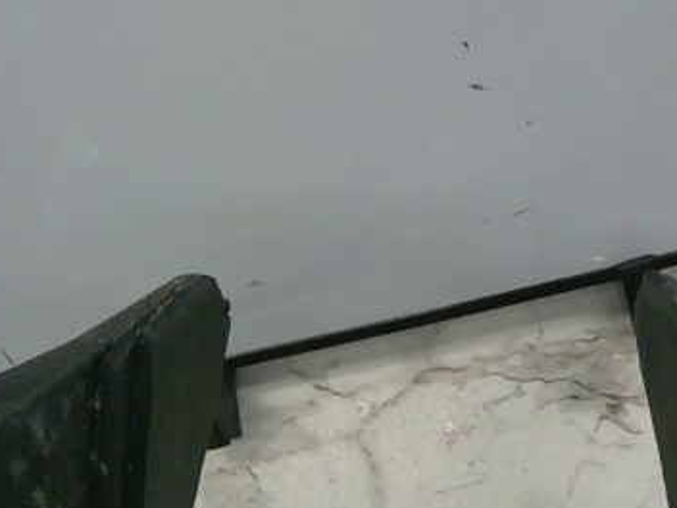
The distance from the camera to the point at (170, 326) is 0.121 m.
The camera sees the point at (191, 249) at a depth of 0.277 m.
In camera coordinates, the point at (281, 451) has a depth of 0.316 m.
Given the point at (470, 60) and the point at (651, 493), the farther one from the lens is the point at (651, 493).
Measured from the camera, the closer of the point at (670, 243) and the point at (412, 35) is the point at (412, 35).
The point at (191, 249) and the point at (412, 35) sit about 0.101 m from each other.
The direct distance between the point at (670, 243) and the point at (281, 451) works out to 0.157 m.
